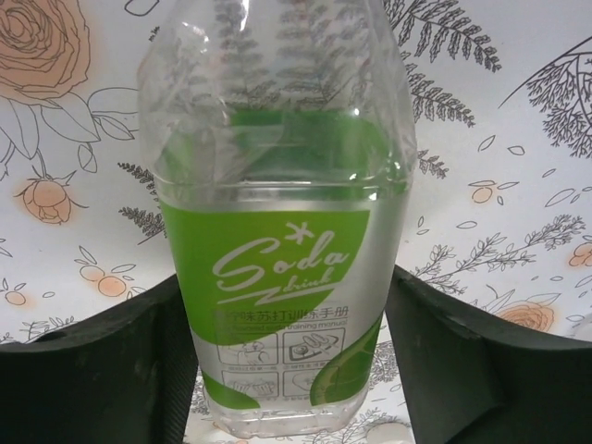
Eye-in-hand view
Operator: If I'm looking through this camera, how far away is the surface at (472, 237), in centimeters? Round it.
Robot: 15 centimeters.
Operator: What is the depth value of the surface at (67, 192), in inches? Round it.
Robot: 5 inches.
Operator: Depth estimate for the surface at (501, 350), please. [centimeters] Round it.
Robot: 6 centimeters.
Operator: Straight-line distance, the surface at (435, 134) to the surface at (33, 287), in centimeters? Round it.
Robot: 17 centimeters.
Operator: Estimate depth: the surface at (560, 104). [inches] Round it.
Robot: 5 inches.
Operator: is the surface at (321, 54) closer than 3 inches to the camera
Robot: No.
